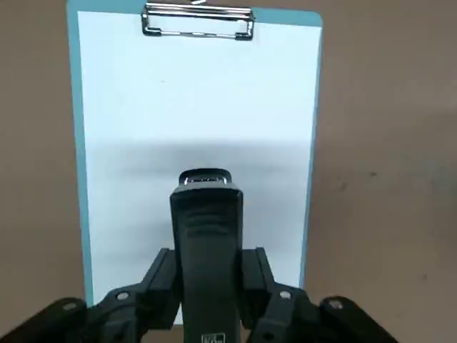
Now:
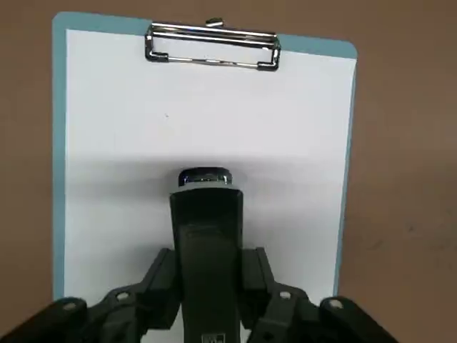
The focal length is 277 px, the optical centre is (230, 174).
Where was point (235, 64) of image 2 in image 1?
[217, 36]
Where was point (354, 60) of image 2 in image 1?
[319, 28]
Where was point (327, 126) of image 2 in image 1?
[296, 86]
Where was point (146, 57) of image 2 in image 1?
[143, 32]
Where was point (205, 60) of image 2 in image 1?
[191, 33]
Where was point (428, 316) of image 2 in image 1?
[386, 248]
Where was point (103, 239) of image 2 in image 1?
[116, 183]
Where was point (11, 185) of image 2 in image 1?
[43, 140]
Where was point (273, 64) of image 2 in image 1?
[249, 34]
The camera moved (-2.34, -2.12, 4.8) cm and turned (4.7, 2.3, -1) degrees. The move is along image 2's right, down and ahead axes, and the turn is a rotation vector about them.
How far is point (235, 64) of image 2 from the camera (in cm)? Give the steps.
In image 1: (217, 36)
Lens distortion: small
Without the rotation = (217, 36) rotated by (-4.7, -2.3, 1) degrees = (209, 63)
Parallax in x = 209 - 235 = -26 px
Pixels from centre = 209 - 230 = -21 px
Depth = (focal length * move right - pixels from centre * move ahead) / parallax = (277 * (-2.34) - (-21) * 4.8) / (-26) = (-648.18 - (-100.8)) / (-26) = -547.38 / (-26) = 21.1 cm
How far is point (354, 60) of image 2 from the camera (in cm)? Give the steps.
In image 1: (319, 28)
Lens distortion: small
Without the rotation = (319, 28) rotated by (-4.7, -2.3, 1) degrees = (306, 59)
Parallax in x = 306 - 354 = -48 px
Pixels from centre = 306 - 230 = 76 px
Depth = (focal length * move right - pixels from centre * move ahead) / parallax = (277 * (-2.34) - 76 * 4.8) / (-48) = (-648.18 - 364.8) / (-48) = -1012.98 / (-48) = 21.1 cm
